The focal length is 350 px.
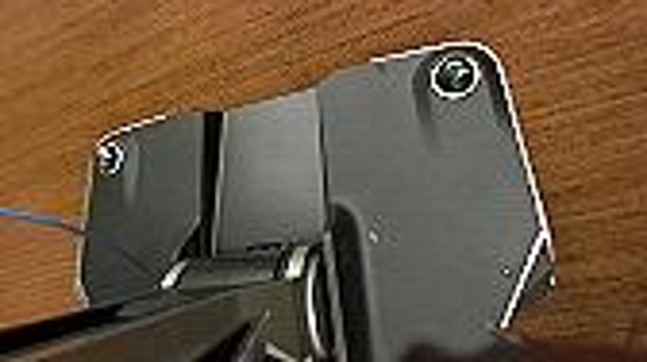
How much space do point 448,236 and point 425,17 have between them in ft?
1.585

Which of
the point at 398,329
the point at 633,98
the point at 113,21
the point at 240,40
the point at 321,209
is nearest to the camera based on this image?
the point at 398,329

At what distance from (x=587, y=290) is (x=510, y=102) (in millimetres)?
381

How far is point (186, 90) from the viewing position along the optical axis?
0.837 m

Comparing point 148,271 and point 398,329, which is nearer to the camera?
point 398,329

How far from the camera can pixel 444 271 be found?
38.5 centimetres

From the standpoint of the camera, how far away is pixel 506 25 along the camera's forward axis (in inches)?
24.81

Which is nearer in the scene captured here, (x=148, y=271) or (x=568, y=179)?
(x=148, y=271)

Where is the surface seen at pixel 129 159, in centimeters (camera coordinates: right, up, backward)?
(-31.5, 3.4, -56.6)

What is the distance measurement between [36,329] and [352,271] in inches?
11.42

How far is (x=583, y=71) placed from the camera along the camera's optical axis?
0.588 m

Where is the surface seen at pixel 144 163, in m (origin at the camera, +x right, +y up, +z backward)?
(-0.285, 0.028, -0.557)

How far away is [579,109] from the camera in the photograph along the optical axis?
586 millimetres

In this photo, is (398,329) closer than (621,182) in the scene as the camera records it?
Yes

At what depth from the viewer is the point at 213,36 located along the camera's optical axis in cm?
83.0

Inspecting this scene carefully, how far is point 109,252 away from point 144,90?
1.638ft

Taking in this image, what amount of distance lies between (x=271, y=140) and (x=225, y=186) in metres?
0.100

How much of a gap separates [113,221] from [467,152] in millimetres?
531

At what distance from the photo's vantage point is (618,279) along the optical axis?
55.1 cm

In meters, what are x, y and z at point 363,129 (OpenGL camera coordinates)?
(0.053, 0.066, -0.445)

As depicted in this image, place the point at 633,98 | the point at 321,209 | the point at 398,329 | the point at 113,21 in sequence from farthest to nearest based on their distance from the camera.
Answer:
the point at 113,21 → the point at 633,98 → the point at 321,209 → the point at 398,329

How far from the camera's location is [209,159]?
53.4cm

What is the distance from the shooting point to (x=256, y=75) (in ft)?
2.574
